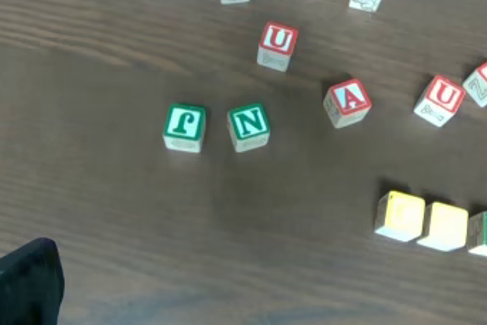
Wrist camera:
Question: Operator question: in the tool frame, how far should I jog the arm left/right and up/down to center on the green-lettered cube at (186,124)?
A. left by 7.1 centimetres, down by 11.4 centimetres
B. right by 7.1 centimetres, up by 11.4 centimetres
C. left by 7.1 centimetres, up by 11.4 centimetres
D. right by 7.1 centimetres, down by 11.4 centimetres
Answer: A

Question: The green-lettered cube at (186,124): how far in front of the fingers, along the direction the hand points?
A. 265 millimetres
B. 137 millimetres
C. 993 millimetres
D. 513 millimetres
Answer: A

